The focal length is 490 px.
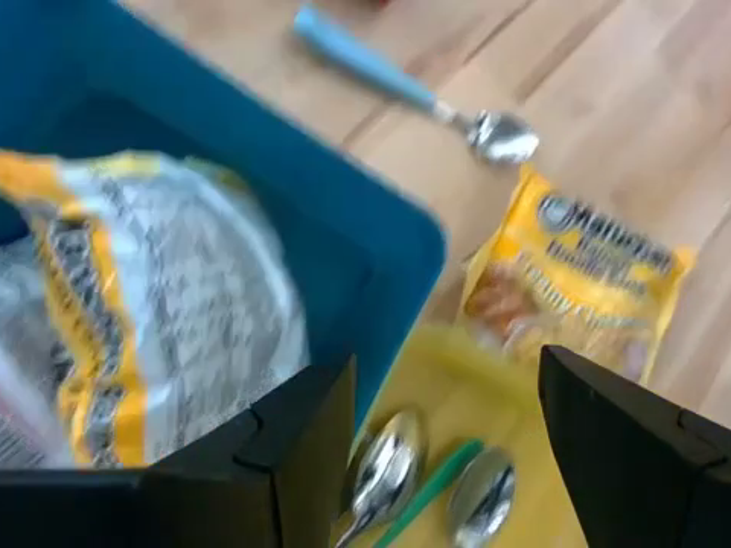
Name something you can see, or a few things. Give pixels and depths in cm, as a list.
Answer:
- blue bin (145, 137): 24.5 cm
- yellow-and-white bag (116, 305): 14.9 cm

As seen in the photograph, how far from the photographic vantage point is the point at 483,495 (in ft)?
0.872

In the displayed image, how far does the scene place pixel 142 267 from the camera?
15.2 centimetres

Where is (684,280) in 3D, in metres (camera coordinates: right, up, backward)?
(0.238, -0.005, -0.347)

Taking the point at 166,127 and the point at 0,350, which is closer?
the point at 0,350

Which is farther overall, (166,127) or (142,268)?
(166,127)

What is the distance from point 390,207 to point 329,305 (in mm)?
70

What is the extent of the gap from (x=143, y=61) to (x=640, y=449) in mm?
222

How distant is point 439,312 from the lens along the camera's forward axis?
28.5 cm

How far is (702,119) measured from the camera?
365mm

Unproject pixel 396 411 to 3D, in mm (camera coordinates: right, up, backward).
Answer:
(18, -76, -272)

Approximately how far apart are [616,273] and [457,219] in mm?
97

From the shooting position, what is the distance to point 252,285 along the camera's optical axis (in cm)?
18.1

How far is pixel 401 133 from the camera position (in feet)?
0.939

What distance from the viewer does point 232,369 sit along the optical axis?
6.85 inches

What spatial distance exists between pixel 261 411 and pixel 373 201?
0.164 m

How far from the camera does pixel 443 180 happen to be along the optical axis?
0.293 meters

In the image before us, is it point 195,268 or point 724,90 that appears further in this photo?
point 724,90
